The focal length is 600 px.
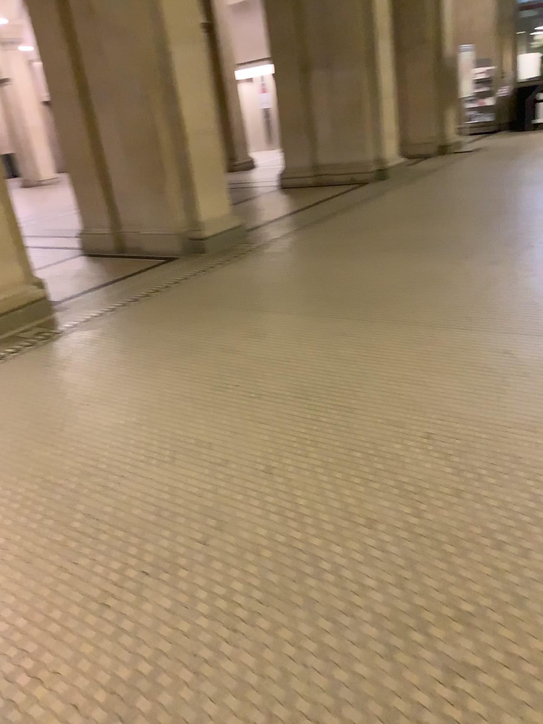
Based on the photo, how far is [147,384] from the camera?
11.0 ft

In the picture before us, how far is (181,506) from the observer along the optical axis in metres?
2.25

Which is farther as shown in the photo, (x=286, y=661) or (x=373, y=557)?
(x=373, y=557)

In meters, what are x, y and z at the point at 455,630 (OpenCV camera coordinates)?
(0.49, 0.73, 1.58)

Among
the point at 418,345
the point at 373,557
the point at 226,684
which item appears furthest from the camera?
the point at 418,345

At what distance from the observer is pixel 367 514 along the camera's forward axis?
6.76 feet

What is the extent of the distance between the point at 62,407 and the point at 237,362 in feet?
3.24

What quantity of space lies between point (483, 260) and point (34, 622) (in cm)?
401

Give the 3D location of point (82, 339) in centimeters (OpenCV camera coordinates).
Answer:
(-133, -10, 423)

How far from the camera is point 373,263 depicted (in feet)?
16.3

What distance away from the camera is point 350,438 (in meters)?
2.53

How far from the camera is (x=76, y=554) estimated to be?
2072 mm

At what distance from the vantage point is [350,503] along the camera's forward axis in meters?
2.13

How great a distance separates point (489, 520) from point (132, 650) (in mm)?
1159

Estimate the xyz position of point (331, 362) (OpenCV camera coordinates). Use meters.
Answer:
(0.33, 0.04, 3.28)

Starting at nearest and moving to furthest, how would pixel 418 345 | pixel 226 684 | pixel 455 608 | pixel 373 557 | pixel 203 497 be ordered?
pixel 226 684 → pixel 455 608 → pixel 373 557 → pixel 203 497 → pixel 418 345

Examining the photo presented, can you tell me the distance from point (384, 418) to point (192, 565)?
111cm

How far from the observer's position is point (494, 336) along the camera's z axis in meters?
3.29

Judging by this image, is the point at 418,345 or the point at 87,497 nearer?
the point at 87,497

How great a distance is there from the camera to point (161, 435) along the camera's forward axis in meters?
2.78

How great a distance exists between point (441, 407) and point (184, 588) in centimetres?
139

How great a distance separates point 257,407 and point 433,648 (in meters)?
1.53

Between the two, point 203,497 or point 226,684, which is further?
point 203,497
